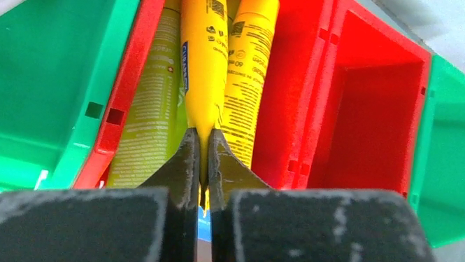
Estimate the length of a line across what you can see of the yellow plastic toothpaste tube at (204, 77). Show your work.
True size: about 2.2 cm
Edge pixels: (183, 77), (226, 77)
Size in the image = 226 - 183 = 43 px
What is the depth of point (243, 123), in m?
0.183
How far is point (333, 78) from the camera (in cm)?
30.7
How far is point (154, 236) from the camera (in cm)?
3.3
